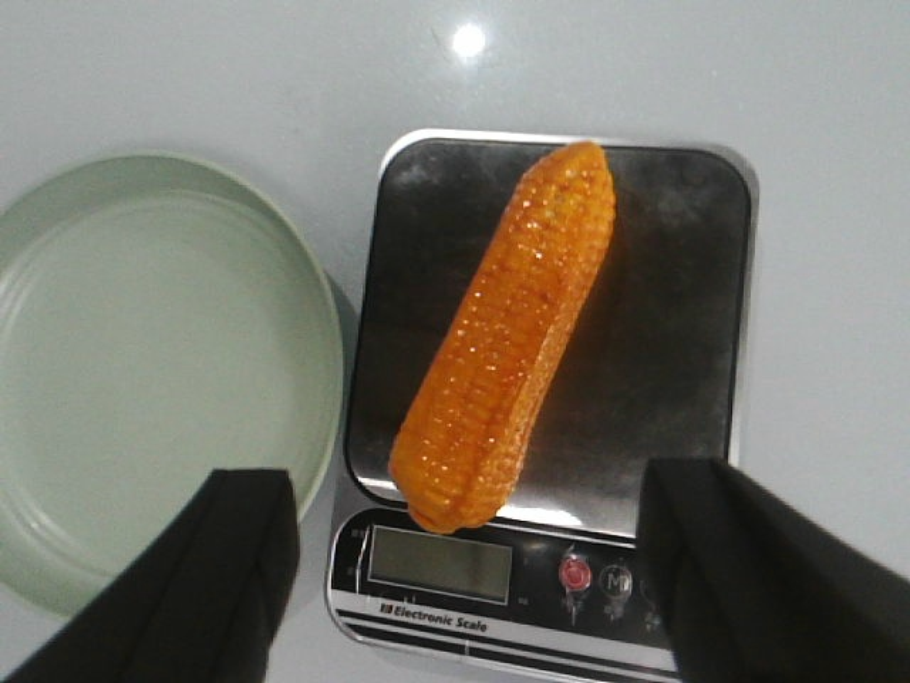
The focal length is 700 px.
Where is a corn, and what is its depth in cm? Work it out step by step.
Pixel: (459, 447)
Edge pixels: (424, 527), (602, 151)
Size in pixels = √((602 − 424)² + (527 − 151)²) = 416 px
Actual size ≈ 13.6 cm
Depth = focal length × actual size ÷ size in pixels = 700 × 13.6 ÷ 416 = 22.9 cm
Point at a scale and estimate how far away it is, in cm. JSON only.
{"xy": [538, 591], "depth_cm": 26.3}
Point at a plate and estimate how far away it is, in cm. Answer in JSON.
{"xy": [172, 333], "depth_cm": 31.9}
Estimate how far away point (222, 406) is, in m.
0.311
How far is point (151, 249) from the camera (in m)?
0.324
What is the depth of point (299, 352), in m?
0.305
